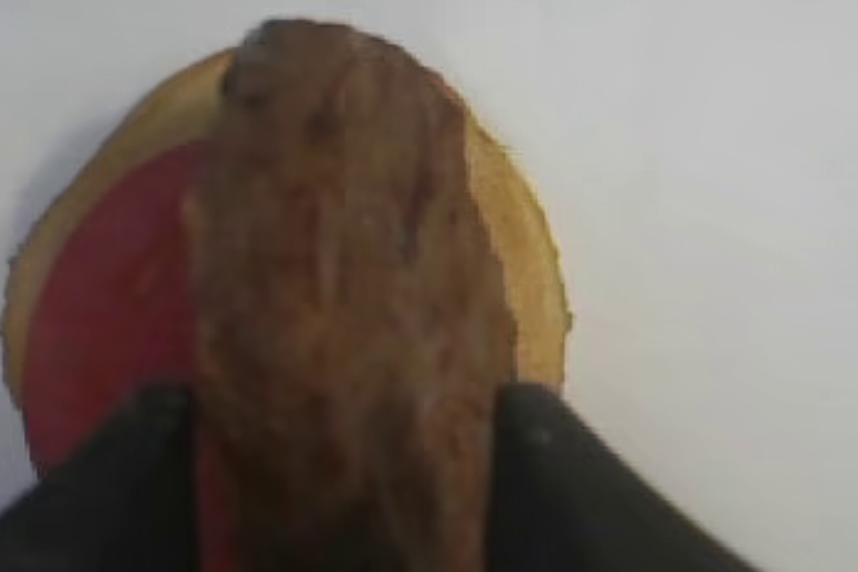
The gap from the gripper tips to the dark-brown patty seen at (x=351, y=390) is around 1.6 centimetres.
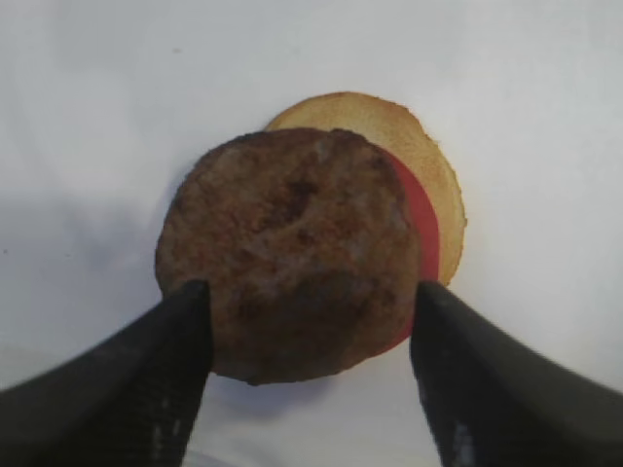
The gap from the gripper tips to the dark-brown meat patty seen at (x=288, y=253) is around 3.8 centimetres.
